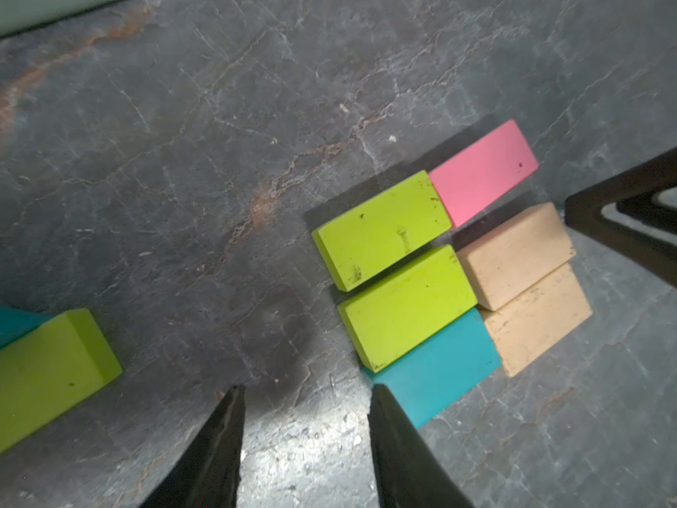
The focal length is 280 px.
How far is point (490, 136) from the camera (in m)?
0.146
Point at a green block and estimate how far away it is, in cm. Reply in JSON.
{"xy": [368, 238], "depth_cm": 12.8}
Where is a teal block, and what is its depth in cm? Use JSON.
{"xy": [455, 358], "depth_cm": 13.1}
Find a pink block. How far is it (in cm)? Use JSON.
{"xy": [484, 172], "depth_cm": 14.3}
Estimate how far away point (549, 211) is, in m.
0.149
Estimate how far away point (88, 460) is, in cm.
11.2
